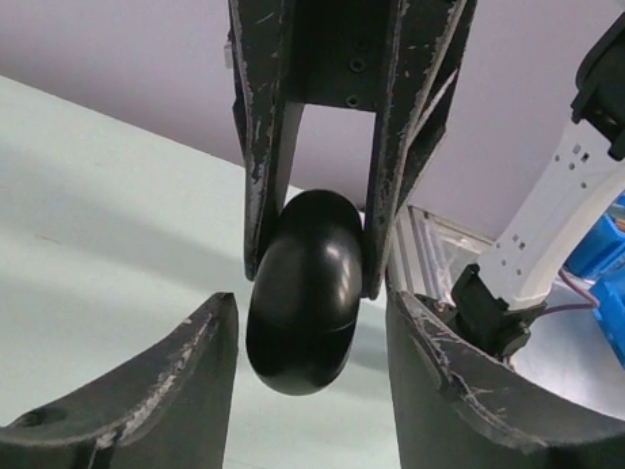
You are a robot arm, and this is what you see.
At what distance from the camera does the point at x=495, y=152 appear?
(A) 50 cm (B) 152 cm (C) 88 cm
C
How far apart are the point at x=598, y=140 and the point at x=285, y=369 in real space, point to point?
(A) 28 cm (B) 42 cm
B
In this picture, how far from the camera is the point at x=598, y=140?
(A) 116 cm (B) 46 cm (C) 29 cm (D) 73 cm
B
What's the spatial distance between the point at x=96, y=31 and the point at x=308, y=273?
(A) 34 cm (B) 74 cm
B
